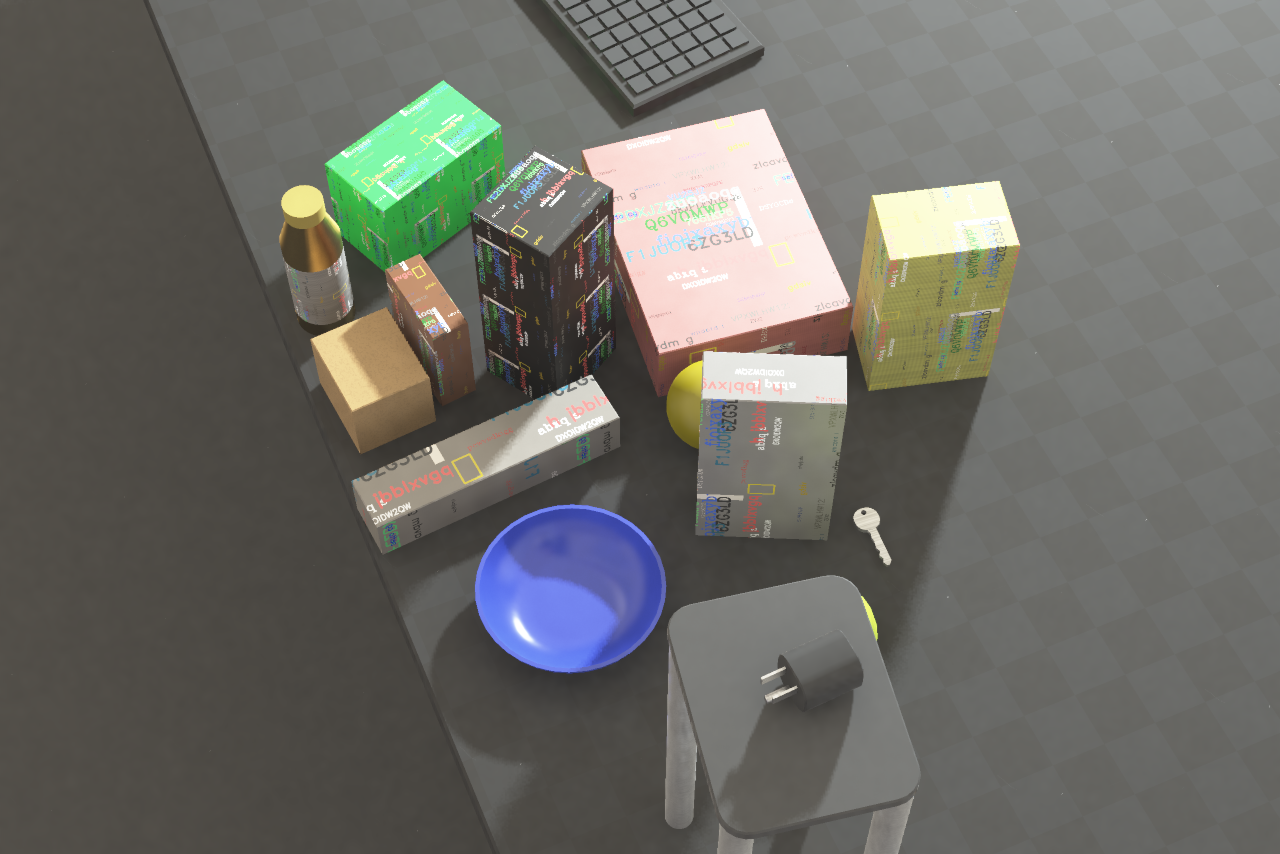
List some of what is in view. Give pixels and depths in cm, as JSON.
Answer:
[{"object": "plug", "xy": [817, 671], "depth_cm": 108.2}, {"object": "box", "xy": [545, 274], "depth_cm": 138.7}]

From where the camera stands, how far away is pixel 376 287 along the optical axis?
62.59 inches

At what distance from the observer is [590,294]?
146.1cm

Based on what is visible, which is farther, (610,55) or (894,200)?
(610,55)

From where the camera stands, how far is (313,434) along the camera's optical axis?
2274mm

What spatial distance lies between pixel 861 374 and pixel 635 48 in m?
0.36

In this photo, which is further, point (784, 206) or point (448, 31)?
point (448, 31)

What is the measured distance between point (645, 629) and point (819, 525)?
149mm

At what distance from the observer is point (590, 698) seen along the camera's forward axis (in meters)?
1.40

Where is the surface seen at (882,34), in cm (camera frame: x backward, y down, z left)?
(-173.9, -33.4, -20.6)

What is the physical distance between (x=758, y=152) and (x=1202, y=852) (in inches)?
24.41

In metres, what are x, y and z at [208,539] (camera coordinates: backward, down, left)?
(-2.199, 0.121, 0.465)

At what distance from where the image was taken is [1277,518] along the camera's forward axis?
1473 mm

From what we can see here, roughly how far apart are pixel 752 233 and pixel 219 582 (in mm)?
876

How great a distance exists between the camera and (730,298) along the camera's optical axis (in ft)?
4.97

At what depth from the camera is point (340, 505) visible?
2.22 meters

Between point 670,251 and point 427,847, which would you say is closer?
point 670,251

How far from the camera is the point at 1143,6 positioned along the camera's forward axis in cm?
175.7
